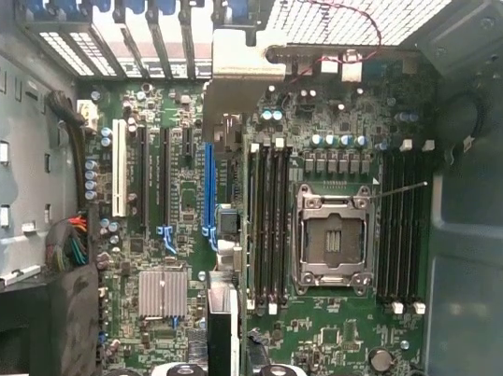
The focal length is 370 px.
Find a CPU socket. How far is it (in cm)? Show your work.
Position in the image: (334, 226)
Endpoints: (331, 286), (334, 196)
Apparent size = √((334 - 331)² + (286 - 196)²) = 90 px
Actual size ≈ 8.4 cm
Depth = focal length · actual size / apparent size = 370 · 8.4 / 90 = 34.5 cm
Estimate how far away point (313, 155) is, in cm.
33.7
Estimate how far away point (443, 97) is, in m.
0.321
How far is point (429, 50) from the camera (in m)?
0.278
